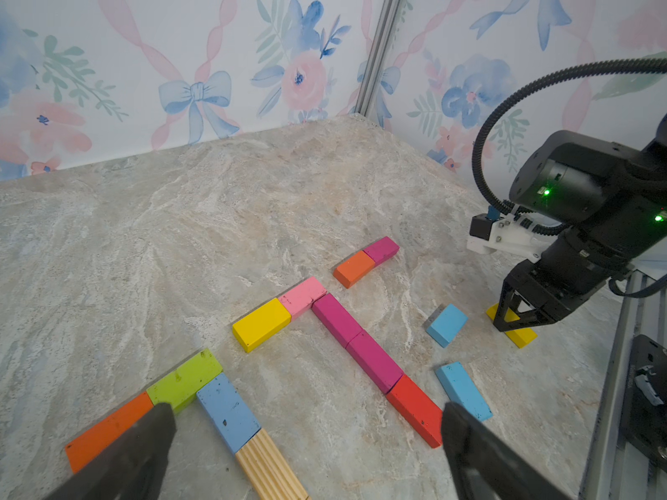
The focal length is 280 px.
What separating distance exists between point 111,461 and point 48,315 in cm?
31.4

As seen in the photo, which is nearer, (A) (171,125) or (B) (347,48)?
(A) (171,125)

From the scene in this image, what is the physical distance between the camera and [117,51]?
1.272ft

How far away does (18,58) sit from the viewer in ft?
1.055

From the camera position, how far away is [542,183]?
0.918ft

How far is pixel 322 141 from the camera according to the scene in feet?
2.124

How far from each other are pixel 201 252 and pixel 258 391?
0.622 ft

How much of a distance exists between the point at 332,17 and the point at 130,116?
1.515ft

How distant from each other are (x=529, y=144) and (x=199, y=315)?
27.97 inches

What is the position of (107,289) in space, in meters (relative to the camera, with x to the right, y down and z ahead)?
(-0.258, 0.042, 0.296)

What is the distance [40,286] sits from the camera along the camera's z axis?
0.278m

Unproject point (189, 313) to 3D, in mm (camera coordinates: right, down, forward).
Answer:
(-165, 67, 305)

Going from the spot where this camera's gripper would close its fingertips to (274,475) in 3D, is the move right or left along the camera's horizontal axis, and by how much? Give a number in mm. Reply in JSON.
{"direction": "left", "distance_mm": 40}

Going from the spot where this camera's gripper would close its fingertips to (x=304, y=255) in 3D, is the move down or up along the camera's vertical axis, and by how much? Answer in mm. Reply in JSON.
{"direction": "up", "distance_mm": 44}

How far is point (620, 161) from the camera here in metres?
0.259

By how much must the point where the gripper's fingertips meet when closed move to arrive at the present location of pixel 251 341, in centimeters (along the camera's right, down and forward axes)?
(-7.9, 3.9, 19.3)

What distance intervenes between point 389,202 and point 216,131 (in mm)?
382

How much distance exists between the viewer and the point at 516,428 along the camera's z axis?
32.0 centimetres

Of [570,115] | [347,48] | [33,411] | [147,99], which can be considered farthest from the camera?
[347,48]

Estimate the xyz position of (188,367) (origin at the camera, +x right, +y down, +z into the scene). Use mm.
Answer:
(-139, 104, 253)

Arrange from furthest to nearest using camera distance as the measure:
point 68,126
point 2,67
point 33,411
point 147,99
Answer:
point 147,99, point 68,126, point 2,67, point 33,411

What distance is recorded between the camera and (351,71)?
0.751m

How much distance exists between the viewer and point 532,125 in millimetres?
624

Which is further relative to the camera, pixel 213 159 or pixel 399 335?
pixel 213 159

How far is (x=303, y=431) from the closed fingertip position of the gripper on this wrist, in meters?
0.198

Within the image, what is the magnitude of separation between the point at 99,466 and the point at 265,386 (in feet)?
0.759

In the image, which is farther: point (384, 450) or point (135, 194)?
point (135, 194)
